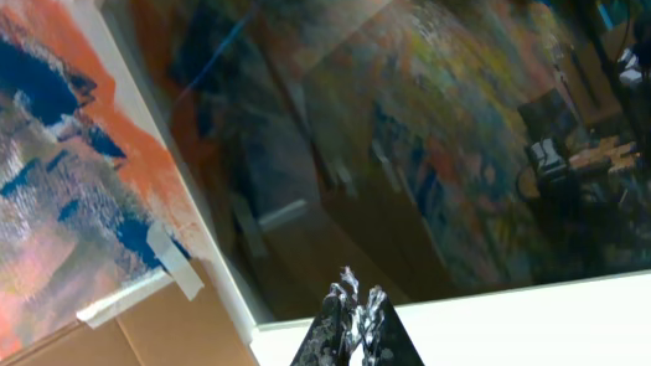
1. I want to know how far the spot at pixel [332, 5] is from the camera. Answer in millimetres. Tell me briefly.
The distance from the camera to the spot at pixel [332, 5] is 889 millimetres.
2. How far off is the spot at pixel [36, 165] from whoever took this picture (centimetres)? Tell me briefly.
The depth of the spot at pixel [36, 165] is 87.5 centimetres.
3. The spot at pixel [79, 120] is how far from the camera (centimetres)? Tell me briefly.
The z-distance from the camera to the spot at pixel [79, 120] is 95.8 centimetres.
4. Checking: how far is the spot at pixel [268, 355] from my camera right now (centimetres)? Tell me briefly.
The spot at pixel [268, 355] has a depth from the camera of 98.5 centimetres.
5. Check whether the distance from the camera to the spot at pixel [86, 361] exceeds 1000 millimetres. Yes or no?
no
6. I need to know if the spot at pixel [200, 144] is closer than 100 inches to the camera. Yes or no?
yes
